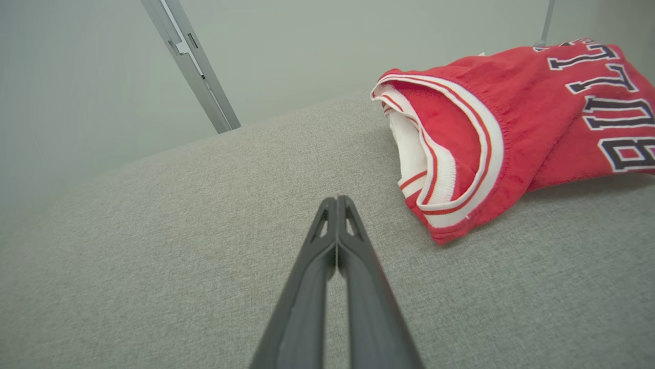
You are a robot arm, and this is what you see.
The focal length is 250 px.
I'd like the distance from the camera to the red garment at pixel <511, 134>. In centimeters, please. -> 18.6 cm
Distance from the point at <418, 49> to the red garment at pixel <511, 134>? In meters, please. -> 0.639 m
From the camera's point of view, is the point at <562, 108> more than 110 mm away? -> yes
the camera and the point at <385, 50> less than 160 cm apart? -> yes
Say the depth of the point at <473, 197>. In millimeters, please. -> 172 mm
